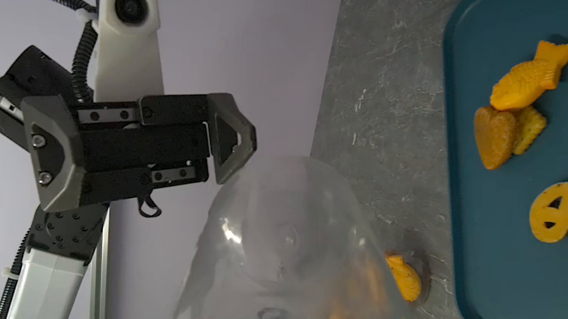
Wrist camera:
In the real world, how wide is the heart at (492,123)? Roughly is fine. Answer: 36 mm
